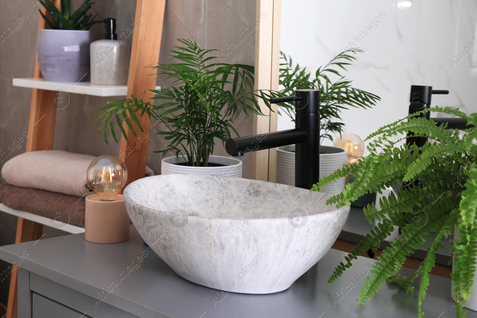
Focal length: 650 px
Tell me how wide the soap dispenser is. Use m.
Approximately 0.10 m.

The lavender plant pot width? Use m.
About 0.15 m, judging by the image.

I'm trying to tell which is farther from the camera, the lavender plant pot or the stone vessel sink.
The lavender plant pot is deeper.

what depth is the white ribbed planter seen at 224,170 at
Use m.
1.32 m or so.

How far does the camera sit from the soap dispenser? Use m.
Somewhere near 1.62 m.

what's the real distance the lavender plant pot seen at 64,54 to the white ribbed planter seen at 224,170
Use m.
roughly 0.62 m

